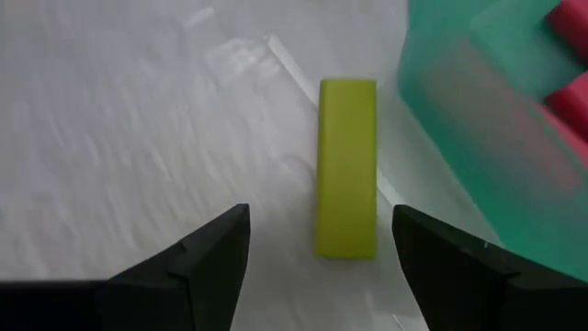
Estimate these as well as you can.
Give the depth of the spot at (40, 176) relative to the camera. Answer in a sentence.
In this image, the depth of the spot at (40, 176) is roughly 152 mm.
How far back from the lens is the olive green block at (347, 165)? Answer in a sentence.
The image puts the olive green block at (347, 165) at a depth of 126 mm.
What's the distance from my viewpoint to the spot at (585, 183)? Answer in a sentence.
The distance between the lens and the spot at (585, 183) is 121 mm.
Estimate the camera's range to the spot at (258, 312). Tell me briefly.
The spot at (258, 312) is at a depth of 133 mm.
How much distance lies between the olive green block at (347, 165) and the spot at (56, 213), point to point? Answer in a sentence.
The actual distance between the olive green block at (347, 165) and the spot at (56, 213) is close to 144 mm.
